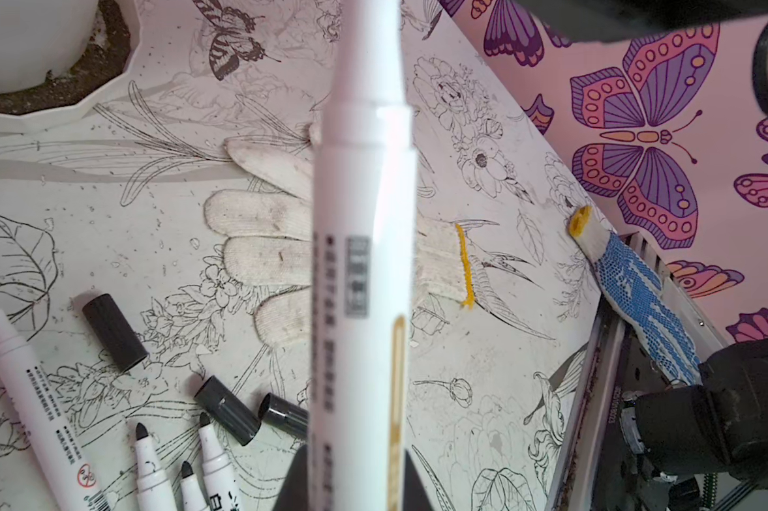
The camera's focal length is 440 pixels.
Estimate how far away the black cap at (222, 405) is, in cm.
20.8
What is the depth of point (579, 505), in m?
0.33
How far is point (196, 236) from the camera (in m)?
0.26
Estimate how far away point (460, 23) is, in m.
0.64
